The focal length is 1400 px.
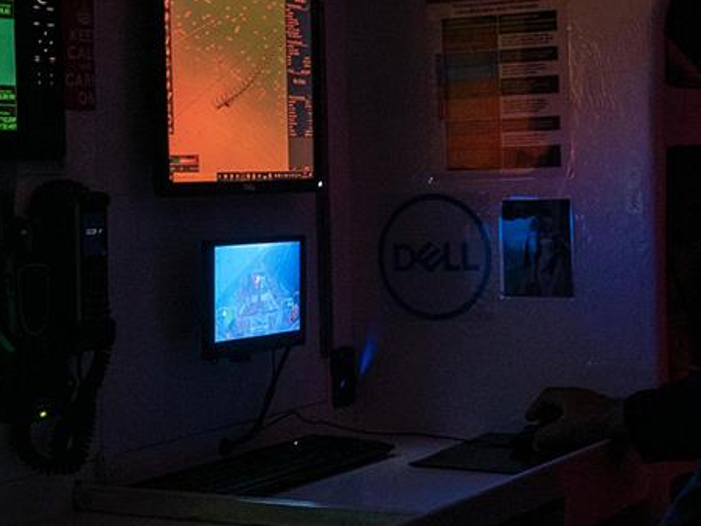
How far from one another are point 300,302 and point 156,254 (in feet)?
1.25

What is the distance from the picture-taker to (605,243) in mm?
2924

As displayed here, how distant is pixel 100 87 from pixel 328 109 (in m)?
0.72

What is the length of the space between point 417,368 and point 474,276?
26 centimetres

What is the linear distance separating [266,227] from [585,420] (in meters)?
0.79

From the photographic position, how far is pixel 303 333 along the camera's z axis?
2.95 m

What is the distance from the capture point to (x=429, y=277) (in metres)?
3.13

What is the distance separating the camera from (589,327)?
9.69 feet

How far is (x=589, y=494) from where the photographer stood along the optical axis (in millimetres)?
2584

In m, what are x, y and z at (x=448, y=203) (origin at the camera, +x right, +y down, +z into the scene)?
(0.22, -0.13, 3.10)

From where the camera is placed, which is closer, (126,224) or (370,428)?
(126,224)

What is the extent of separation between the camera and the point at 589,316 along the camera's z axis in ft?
9.68

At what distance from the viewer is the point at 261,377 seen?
116 inches

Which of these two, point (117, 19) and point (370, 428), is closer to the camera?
point (117, 19)

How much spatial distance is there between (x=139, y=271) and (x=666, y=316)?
43.0 inches

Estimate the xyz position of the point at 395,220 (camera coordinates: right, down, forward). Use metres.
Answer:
(0.10, -0.10, 3.17)

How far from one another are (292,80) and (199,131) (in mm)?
304

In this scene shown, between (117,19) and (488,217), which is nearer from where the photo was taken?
(117,19)

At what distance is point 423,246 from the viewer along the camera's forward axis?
3134mm

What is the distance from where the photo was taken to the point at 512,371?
306cm

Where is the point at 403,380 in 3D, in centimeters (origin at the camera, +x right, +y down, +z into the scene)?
(12, 27, 318)
